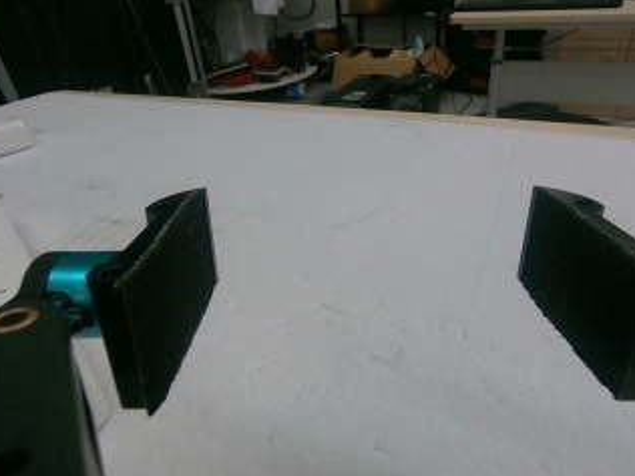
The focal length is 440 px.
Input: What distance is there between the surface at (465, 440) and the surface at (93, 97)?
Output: 64.6 cm
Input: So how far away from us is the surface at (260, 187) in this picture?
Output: 32.4 cm
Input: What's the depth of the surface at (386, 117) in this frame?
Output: 43.2 cm
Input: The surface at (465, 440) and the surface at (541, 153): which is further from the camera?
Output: the surface at (541, 153)
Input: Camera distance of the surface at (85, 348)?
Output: 20.2 cm
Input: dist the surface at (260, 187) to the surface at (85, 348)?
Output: 16.3 cm
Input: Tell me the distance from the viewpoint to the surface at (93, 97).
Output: 61.3 cm
